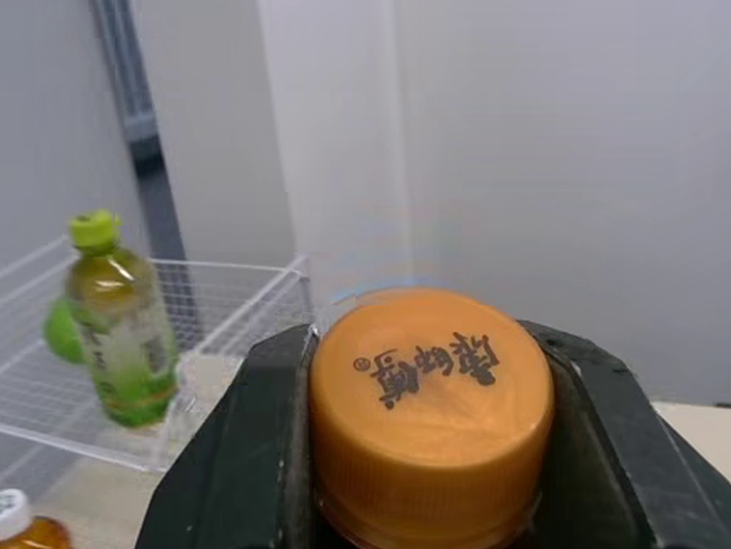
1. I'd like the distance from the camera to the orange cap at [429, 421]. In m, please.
0.073 m
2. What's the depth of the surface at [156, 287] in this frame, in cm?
46.5 cm
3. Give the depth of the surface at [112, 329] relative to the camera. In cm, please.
44.6 cm
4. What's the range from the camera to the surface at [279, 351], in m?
0.081 m
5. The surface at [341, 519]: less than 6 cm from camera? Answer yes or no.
No
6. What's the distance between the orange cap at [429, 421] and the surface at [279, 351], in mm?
21 mm
